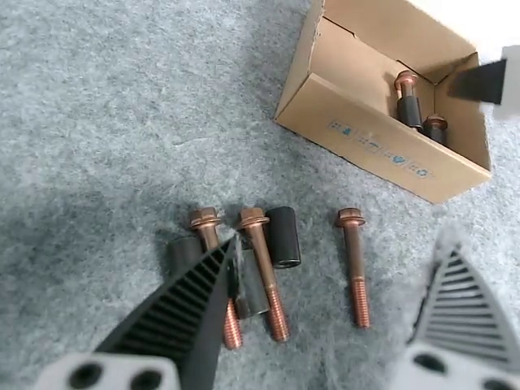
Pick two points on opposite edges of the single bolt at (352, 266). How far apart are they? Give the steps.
Real size ≈ 7.1 cm
Edge pixels: (349, 208), (356, 324)
Apparent size = √((356 − 349)² + (324 − 208)²) = 116 px
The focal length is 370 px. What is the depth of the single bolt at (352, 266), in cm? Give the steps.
Distance = focal length × real size ÷ apparent size = 370 × 7.1 ÷ 116 = 22.6 cm
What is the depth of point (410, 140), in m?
0.241
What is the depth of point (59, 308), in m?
0.162
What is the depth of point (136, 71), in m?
0.232
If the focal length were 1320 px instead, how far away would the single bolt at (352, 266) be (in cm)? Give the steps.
Distance = focal length × real size ÷ apparent size = 1320 × 7.1 ÷ 116 = 80.8 cm
